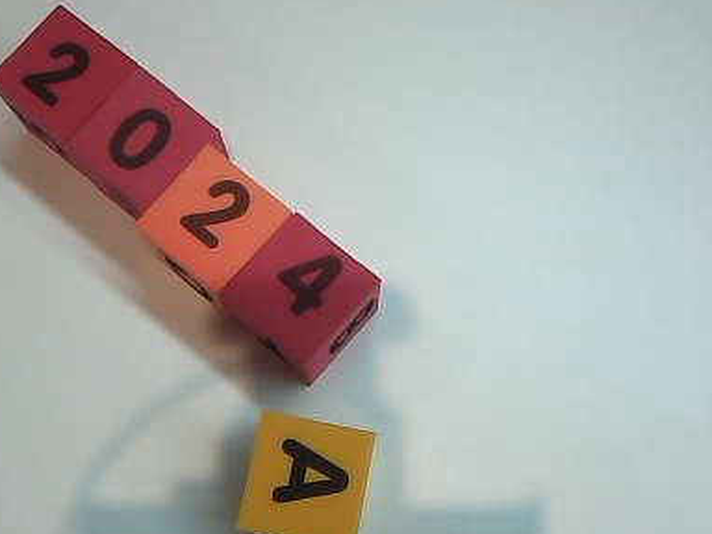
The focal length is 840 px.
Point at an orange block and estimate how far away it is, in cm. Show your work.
Location: (214, 217)
Endpoints: (172, 263), (250, 178)
Apparent span = √((250 − 172)² + (263 − 178)²) = 115 px
Real span ≈ 5.1 cm
Distance from the camera = focal length × real span / apparent span = 840 × 5.1 / 115 = 37.3 cm
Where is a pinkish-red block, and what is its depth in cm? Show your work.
Location: (305, 297)
Endpoints: (263, 341), (343, 250)
Apparent span = √((343 − 263)² + (341 − 250)²) = 121 px
Real span ≈ 5.3 cm
Distance from the camera = focal length × real span / apparent span = 840 × 5.3 / 121 = 36.8 cm
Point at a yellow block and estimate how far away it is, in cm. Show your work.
Location: (308, 468)
Endpoints: (250, 469), (364, 493)
Apparent span = √((364 − 250)² + (493 − 469)²) = 116 px
Real span ≈ 4.8 cm
Distance from the camera = focal length × real span / apparent span = 840 × 4.8 / 116 = 34.8 cm
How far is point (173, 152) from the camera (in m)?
0.381
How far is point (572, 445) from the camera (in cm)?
39.5
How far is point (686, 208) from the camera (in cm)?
41.8
